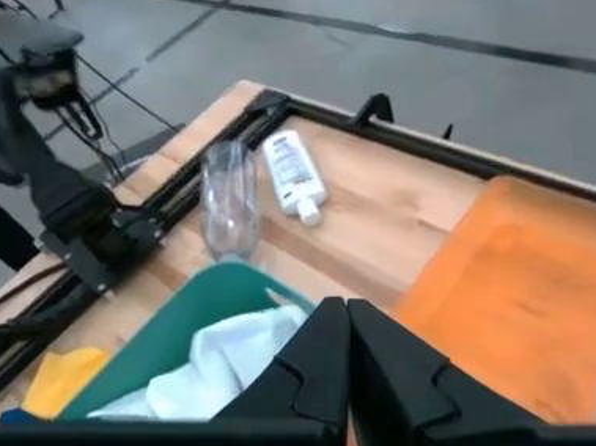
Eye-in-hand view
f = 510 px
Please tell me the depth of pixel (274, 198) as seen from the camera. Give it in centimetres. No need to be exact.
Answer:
76 centimetres
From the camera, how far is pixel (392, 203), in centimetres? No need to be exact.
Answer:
69 centimetres
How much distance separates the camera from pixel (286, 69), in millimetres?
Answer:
2707 millimetres
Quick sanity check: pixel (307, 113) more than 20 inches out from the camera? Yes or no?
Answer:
yes
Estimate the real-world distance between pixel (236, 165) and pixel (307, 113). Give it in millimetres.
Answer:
189 millimetres
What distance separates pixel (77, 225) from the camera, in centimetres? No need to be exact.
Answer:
67 centimetres
